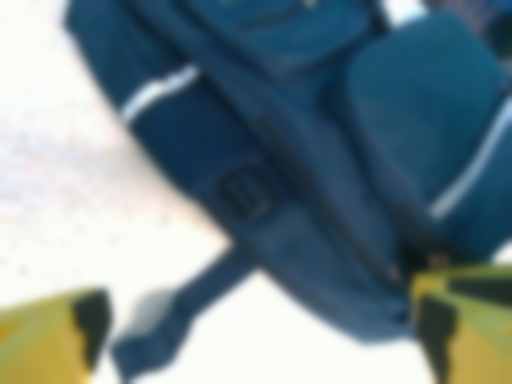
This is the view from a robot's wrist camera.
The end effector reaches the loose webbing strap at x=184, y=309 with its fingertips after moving 5.5 cm left, 10.5 cm down and 9.3 cm forward.
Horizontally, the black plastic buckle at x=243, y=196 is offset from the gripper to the left.
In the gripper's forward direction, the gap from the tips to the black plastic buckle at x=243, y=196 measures 13.2 cm.
